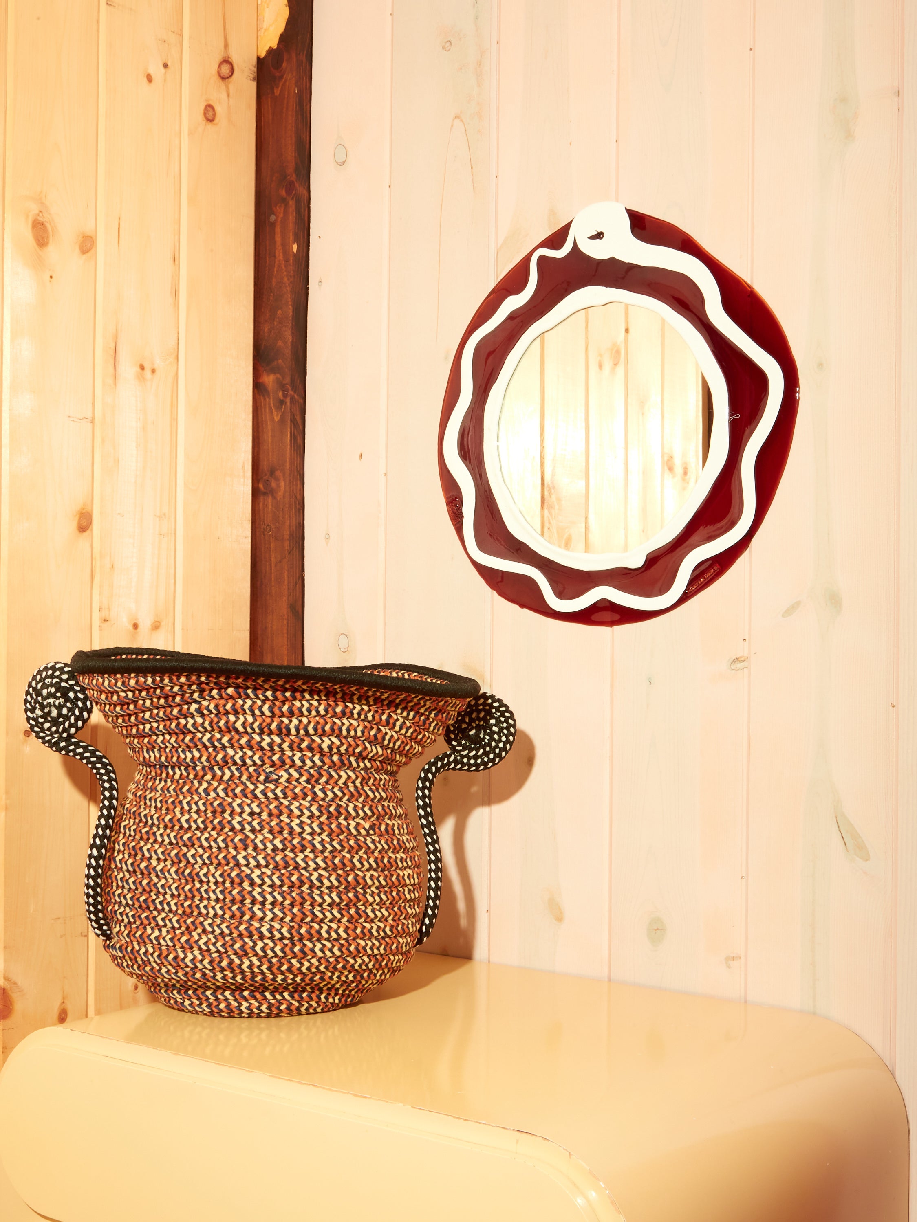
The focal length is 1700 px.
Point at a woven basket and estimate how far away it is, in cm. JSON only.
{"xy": [264, 818], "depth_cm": 136.9}
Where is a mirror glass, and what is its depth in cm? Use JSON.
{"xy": [605, 429], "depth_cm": 164.9}
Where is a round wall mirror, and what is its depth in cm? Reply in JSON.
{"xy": [615, 419], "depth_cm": 164.3}
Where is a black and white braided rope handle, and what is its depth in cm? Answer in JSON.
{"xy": [60, 733], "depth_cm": 146.8}
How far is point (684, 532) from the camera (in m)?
1.594
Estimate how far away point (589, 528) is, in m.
1.654
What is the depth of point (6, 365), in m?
1.602
